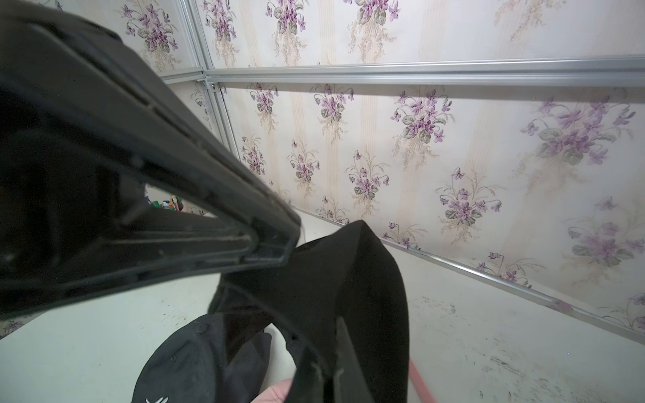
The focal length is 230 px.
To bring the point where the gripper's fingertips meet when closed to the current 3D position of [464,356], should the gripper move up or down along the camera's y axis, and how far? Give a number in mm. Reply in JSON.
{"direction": "down", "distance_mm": 196}

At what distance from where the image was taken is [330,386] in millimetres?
62

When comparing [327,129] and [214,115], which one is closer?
[327,129]

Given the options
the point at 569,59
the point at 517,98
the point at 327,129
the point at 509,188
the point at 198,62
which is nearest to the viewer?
the point at 569,59

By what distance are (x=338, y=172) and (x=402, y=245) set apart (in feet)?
0.847

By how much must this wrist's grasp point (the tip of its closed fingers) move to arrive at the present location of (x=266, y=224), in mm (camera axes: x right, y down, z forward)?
(-20, -43, -21)

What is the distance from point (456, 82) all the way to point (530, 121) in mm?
145

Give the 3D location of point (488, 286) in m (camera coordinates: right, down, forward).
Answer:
(0.353, 0.173, 0.486)

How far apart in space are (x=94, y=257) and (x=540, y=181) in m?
0.574

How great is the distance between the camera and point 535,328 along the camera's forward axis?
0.410m

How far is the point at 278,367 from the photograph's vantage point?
0.385 m

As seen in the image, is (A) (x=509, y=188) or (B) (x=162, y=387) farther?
(A) (x=509, y=188)

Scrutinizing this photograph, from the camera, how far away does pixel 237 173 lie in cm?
7.0

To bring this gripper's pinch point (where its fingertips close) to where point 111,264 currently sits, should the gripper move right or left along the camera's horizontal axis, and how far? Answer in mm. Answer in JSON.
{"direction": "left", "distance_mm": 63}

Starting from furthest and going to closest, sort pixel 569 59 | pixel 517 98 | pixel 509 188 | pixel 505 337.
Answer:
pixel 509 188 > pixel 505 337 > pixel 517 98 > pixel 569 59

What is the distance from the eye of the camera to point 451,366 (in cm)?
37.0

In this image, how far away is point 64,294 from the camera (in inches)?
2.37

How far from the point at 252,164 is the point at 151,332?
1.781ft

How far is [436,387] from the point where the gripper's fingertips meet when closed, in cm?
37.9

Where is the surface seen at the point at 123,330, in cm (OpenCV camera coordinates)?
(-40.7, 24.7, 45.7)

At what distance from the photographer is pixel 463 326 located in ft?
1.383

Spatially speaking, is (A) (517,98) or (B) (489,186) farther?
(B) (489,186)

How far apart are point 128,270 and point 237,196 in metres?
0.038

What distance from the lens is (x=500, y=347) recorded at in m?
0.389

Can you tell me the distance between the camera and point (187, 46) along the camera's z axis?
2.195 ft

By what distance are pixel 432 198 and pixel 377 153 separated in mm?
164

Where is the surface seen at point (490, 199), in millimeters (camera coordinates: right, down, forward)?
(344, 0, 467)
